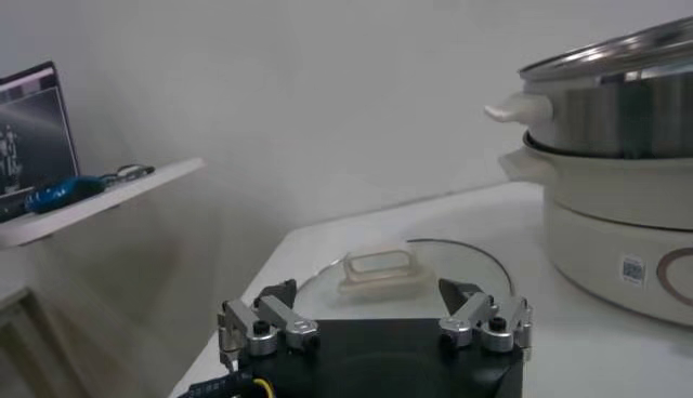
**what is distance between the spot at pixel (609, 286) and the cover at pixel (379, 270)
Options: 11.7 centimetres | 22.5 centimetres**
22.5 centimetres

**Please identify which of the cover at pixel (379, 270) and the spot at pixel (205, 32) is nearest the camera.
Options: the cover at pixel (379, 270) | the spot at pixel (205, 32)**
the cover at pixel (379, 270)

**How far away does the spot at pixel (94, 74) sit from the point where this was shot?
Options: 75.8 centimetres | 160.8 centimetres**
75.8 centimetres

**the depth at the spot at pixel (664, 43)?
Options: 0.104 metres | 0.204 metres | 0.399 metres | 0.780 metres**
0.399 metres

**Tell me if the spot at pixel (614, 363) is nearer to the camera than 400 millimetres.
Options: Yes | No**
Yes

